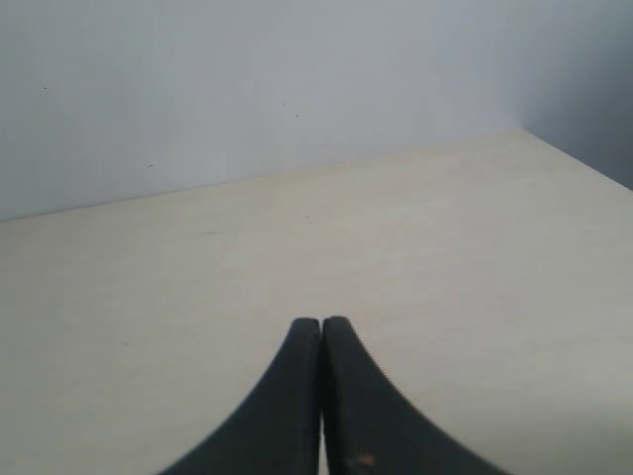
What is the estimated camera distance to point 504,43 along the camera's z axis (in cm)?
65.5

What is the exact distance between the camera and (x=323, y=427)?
10.8 centimetres

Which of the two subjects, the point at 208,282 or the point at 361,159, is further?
the point at 361,159

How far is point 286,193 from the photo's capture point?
652 mm

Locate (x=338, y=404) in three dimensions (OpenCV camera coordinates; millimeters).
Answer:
(4, 31, 81)

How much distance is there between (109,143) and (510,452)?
0.579 m

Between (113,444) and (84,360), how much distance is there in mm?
101

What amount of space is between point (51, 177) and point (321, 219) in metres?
0.375

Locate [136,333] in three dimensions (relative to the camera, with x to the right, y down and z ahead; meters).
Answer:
(-0.158, 0.103, 0.436)

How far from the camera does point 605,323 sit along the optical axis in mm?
372

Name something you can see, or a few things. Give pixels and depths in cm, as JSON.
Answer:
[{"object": "table", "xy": [198, 288], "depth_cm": 48.5}]

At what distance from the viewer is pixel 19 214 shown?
2.230ft

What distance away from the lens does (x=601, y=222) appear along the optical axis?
1.607 feet

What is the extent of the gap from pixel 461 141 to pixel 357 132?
160 mm

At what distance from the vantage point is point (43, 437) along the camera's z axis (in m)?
0.350

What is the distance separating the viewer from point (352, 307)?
427mm

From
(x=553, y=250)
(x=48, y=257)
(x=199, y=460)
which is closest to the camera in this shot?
(x=199, y=460)

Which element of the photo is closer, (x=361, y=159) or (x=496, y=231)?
(x=496, y=231)
